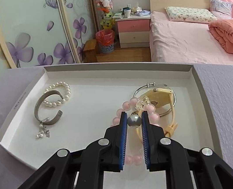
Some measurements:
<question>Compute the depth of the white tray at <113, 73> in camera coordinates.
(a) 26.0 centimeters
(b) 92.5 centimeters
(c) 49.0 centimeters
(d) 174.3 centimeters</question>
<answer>a</answer>
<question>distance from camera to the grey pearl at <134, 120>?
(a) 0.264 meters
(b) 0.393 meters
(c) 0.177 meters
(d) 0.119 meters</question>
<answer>d</answer>
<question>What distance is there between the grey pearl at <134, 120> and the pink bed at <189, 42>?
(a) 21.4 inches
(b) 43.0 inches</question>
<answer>b</answer>
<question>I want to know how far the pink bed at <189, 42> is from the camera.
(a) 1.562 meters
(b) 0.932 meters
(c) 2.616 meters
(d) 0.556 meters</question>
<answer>b</answer>
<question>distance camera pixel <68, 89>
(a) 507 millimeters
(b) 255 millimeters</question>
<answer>b</answer>
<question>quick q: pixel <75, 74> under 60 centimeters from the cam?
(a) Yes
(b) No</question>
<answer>a</answer>
